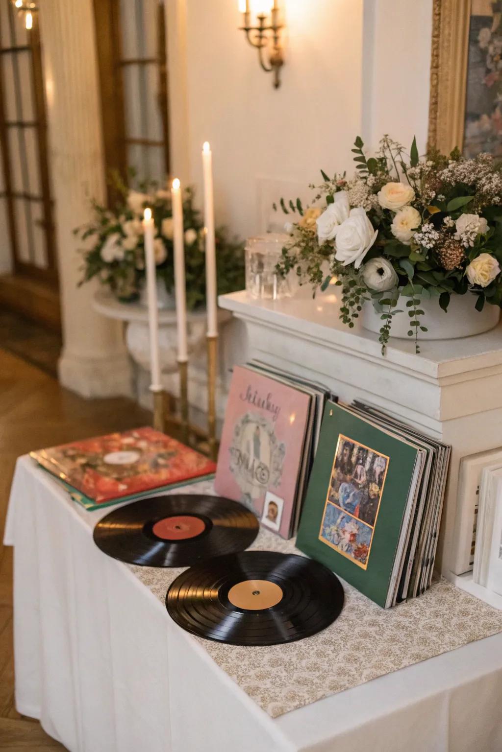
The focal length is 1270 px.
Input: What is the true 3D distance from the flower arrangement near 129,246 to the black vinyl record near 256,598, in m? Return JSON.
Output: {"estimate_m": 1.85}
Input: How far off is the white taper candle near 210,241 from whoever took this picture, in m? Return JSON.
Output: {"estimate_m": 2.74}
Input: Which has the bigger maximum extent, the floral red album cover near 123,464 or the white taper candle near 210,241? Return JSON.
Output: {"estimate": "white taper candle"}
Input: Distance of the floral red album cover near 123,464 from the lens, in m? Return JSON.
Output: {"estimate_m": 2.56}
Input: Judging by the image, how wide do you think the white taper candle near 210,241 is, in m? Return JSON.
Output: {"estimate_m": 0.02}
